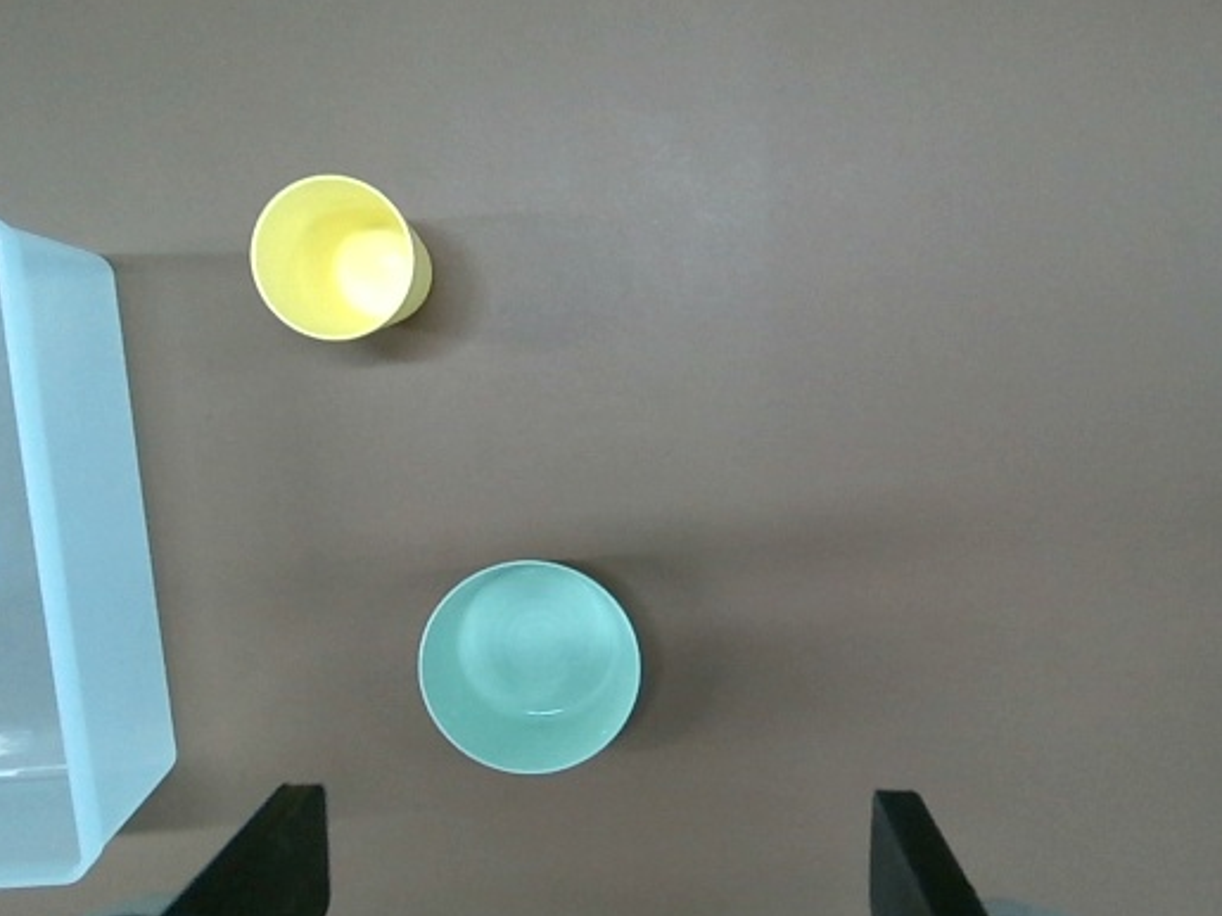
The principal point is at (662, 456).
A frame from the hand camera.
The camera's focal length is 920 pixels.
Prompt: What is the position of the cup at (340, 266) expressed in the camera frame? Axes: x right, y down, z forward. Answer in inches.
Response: [-7.0, -4.1, 20.0]

